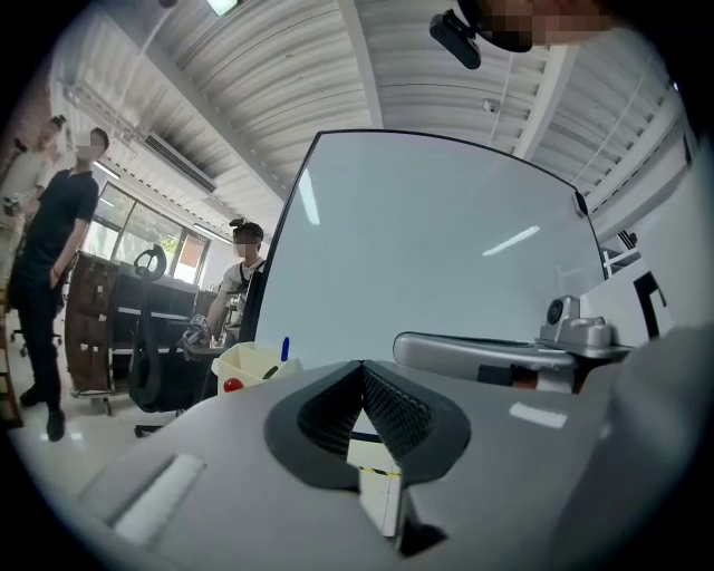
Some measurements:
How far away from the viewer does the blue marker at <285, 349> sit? Approx. 28.3 cm
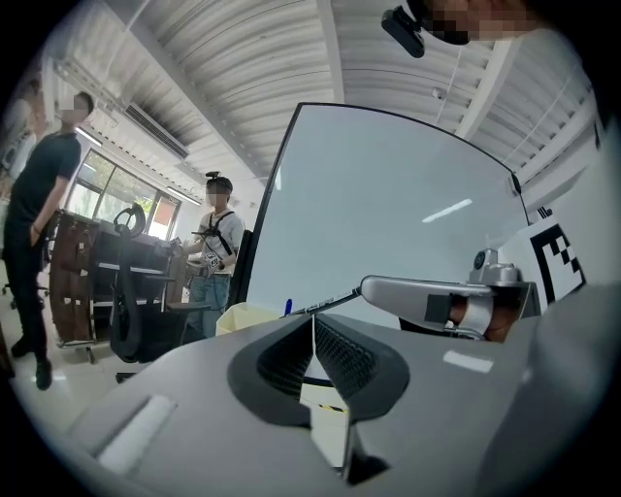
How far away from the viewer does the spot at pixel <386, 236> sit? Approx. 31.6 cm
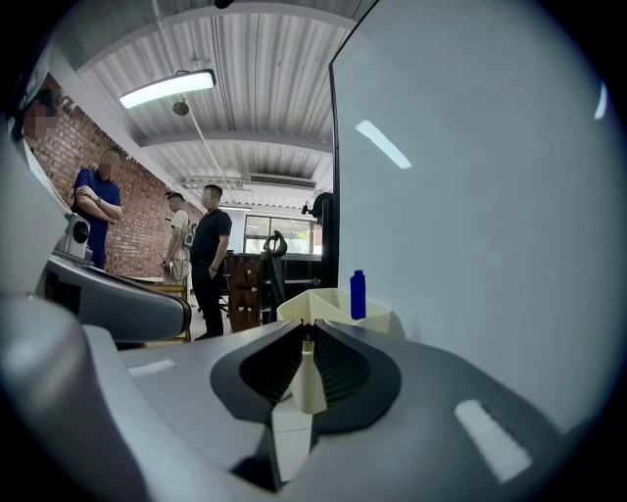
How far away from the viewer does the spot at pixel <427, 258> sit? Approx. 11.3 cm
